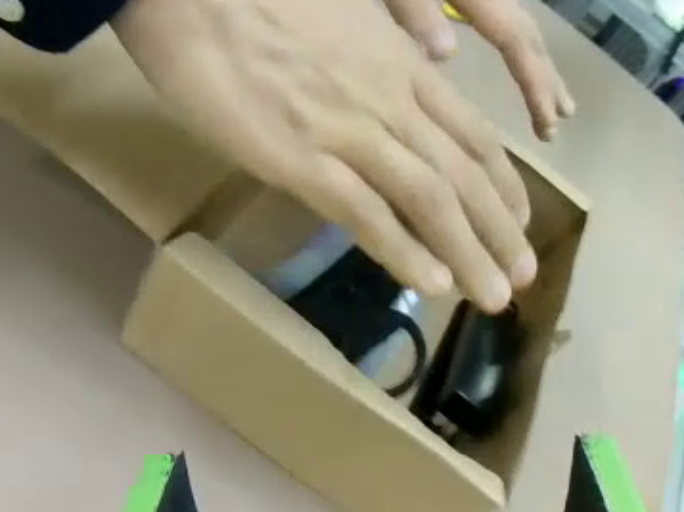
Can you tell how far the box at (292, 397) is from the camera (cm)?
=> Approx. 29.4 centimeters
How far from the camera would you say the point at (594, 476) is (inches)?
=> Approx. 4.7 inches
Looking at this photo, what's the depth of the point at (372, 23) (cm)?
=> Approx. 24.1 centimeters
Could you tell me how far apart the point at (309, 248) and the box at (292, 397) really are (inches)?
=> Approx. 2.6 inches
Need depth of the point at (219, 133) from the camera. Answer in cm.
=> Approx. 22.6 centimeters
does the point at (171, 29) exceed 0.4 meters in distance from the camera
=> No
